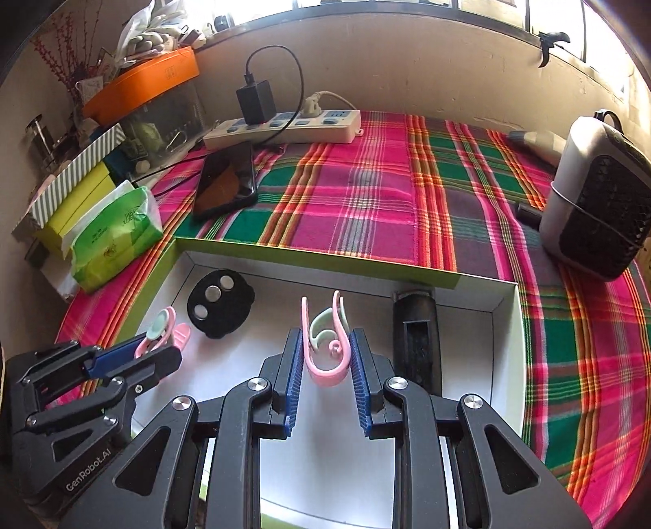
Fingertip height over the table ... 1.7 cm.
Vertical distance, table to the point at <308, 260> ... 2.6 cm.
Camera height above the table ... 14.2 cm.
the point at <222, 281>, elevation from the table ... 2.2 cm.
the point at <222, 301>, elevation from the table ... 1.7 cm.
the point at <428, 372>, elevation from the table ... 2.0 cm.
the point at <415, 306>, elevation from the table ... 2.3 cm.
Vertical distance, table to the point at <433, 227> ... 0.0 cm.
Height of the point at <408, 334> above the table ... 2.1 cm.
